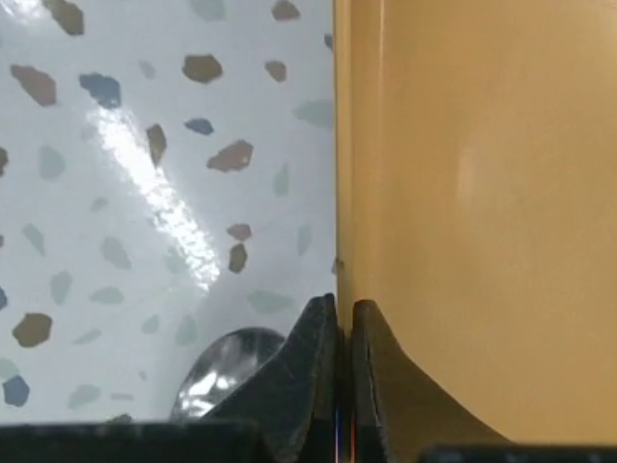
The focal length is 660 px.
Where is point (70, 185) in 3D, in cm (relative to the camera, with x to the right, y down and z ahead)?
(-10.2, -2.0, 28.7)

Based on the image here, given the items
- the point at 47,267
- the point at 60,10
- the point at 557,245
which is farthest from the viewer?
the point at 47,267

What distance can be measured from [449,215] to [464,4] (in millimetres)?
48

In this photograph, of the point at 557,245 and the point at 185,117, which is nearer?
the point at 557,245

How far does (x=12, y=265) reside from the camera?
29.4 centimetres

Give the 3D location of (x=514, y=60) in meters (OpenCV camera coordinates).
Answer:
(0.047, -0.039, 0.148)

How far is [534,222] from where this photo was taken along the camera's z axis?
15.9 centimetres

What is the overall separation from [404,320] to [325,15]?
162 millimetres

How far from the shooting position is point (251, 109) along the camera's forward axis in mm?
284

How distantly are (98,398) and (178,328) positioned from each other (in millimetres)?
52

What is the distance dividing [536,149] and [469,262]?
3.2 centimetres

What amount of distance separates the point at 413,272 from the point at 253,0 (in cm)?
16.3

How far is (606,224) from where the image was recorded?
16.2cm

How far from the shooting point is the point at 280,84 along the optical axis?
0.282m

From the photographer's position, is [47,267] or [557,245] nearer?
[557,245]

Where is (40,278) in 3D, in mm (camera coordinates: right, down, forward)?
(-118, 21, 297)

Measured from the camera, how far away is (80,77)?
10.85 inches

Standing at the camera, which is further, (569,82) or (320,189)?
(320,189)

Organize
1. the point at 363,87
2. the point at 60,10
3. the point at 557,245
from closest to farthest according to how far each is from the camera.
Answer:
1. the point at 363,87
2. the point at 557,245
3. the point at 60,10

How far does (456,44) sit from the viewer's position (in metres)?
0.145

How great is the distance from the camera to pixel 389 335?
116 mm

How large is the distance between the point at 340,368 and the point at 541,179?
83 millimetres

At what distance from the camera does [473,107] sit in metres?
0.149
